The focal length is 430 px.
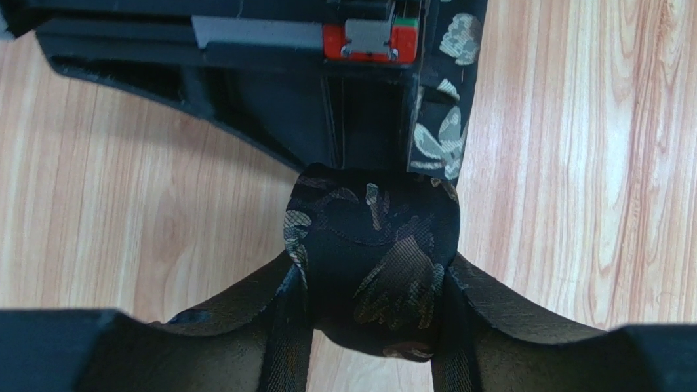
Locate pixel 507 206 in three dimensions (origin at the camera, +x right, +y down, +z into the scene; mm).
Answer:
(69, 5, 181)

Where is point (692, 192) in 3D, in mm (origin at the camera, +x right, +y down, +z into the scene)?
(156, -2, 182)

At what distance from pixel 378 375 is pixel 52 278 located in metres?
0.139

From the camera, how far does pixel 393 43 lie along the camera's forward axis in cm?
8.8

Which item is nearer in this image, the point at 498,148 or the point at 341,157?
the point at 341,157

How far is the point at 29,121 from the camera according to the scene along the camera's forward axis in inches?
6.97

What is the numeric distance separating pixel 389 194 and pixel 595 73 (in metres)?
0.132

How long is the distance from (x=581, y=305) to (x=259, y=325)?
16.4cm

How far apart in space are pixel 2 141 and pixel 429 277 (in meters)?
0.179

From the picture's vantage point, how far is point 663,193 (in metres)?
0.182

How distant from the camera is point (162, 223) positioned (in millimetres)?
179

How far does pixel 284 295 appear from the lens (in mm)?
89

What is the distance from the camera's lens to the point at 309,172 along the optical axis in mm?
117

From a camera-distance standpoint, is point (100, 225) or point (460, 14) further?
point (100, 225)

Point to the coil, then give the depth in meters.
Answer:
(372, 261), 0.106 meters

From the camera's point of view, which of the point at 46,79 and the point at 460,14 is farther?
the point at 46,79

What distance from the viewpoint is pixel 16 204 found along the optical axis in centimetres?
17.8

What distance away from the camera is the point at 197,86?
12.0cm
